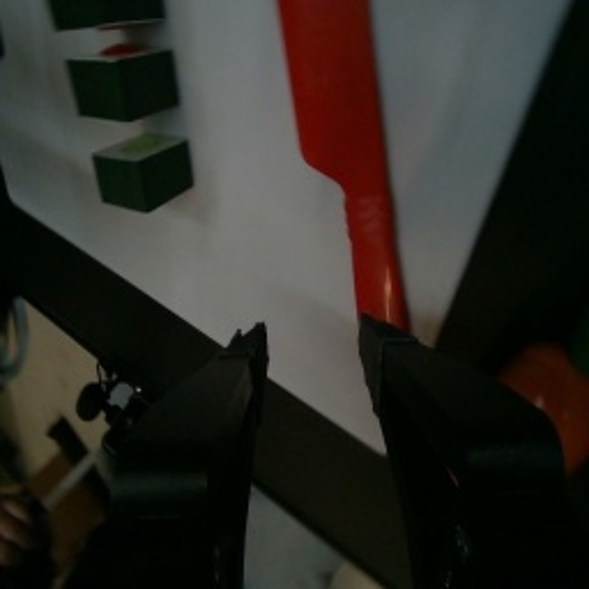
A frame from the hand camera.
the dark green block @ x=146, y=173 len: 0.050 metres
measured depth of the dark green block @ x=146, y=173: 0.182 metres
